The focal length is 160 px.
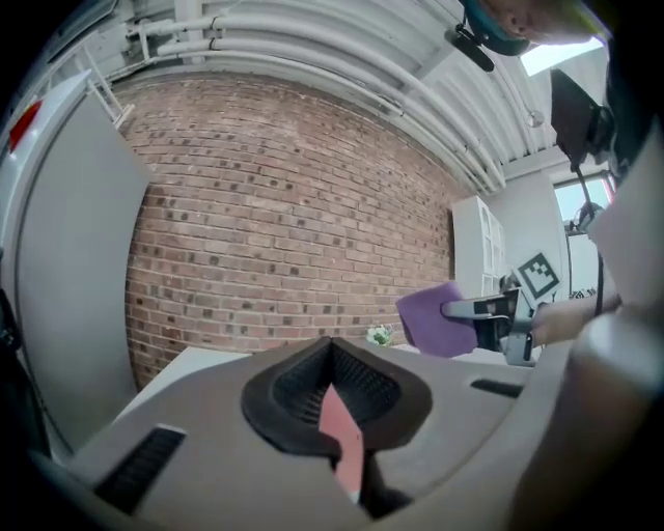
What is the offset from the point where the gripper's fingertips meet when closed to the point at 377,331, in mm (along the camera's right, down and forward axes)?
(212, 267, 565)

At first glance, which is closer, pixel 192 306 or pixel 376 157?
pixel 192 306

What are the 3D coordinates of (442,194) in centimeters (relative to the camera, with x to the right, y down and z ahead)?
(111.7, -67.6, 127.9)

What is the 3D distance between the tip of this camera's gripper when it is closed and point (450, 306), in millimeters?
220

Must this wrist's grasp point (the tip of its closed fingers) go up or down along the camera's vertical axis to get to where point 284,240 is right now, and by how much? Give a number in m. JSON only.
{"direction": "up", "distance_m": 0.158}

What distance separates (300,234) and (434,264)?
106.8 centimetres

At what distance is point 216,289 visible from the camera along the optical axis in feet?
1.906

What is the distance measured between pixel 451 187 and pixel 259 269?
203.6 cm

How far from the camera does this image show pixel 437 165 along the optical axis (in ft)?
4.317

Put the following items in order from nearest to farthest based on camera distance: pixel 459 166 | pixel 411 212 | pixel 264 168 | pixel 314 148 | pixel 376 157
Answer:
1. pixel 264 168
2. pixel 314 148
3. pixel 376 157
4. pixel 411 212
5. pixel 459 166

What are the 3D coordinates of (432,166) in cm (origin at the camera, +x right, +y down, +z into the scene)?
(103.4, -97.3, 126.5)

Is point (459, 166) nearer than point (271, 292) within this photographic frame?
No

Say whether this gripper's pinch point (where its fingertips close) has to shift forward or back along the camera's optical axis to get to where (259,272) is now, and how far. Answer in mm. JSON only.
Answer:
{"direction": "forward", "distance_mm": 547}

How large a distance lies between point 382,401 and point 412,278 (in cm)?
110.1

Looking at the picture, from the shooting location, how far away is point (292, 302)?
0.703 m

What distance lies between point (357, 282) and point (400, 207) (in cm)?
63.0

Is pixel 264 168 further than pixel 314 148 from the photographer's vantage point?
No

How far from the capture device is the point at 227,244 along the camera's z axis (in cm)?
61.0

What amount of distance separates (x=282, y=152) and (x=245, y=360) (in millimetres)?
934

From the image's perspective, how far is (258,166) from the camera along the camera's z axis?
67.1 centimetres

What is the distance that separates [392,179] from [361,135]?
40.1 cm

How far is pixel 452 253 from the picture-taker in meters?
1.263

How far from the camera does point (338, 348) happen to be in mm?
95

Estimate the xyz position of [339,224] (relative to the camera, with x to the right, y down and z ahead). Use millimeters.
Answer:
(54, -204, 819)

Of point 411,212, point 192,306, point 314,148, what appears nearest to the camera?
point 192,306

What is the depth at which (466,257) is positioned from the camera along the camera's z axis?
3.500 feet

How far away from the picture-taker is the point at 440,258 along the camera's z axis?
3.824 feet
